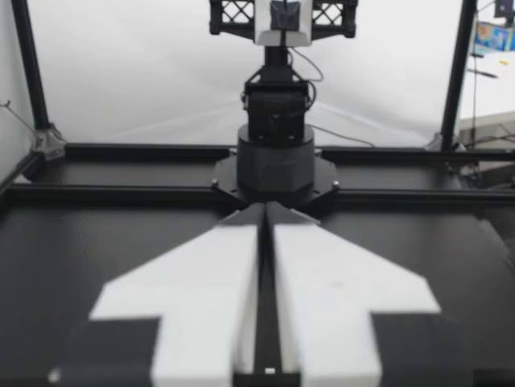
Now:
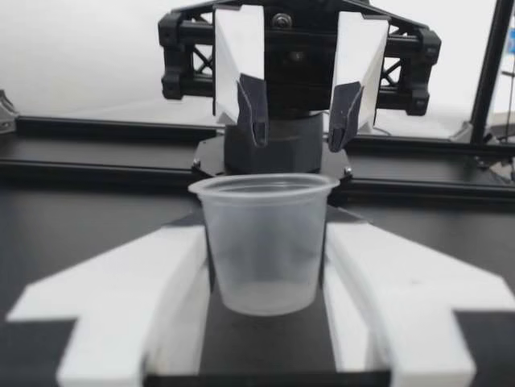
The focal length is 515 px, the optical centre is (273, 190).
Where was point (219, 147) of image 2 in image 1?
[232, 166]
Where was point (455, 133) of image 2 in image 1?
[428, 143]
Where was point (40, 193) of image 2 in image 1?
[95, 212]
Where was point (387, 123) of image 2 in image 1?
[371, 135]
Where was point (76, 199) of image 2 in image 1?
[123, 216]
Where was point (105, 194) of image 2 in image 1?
[145, 211]
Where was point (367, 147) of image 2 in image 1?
[354, 158]
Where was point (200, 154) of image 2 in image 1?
[217, 174]
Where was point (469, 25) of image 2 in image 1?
[437, 52]
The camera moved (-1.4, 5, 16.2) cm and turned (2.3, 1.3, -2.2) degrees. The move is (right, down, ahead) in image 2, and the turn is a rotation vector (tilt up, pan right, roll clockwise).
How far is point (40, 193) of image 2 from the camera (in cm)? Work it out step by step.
Same point in image 1: (95, 212)
Lens distortion: small
With the camera's turn undone = (95, 212) rotated by (-2.3, -1.3, 2.2) degrees = (80, 226)
Disparity in x = 80 − 40 = 40 px
Pixels from centre = 80 − 273 = -193 px
Depth = (focal length × move right − pixels from centre × move ahead) / disparity = (515 × (-1.4) − (-193) × 16.2) / 40 = (-721 − (-3126.6)) / 40 = 2405.6 / 40 = 60.1 cm
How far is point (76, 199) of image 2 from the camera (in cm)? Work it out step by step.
Same point in image 1: (123, 216)
Lens distortion: small
With the camera's turn undone = (123, 216) rotated by (-2.3, -1.3, 2.2) degrees = (109, 231)
Disparity in x = 109 − 76 = 33 px
Pixels from centre = 109 − 273 = -164 px
Depth = (focal length × move right − pixels from centre × move ahead) / disparity = (515 × (-1.4) − (-164) × 16.2) / 33 = (-721 − (-2656.8)) / 33 = 1935.8 / 33 = 58.7 cm
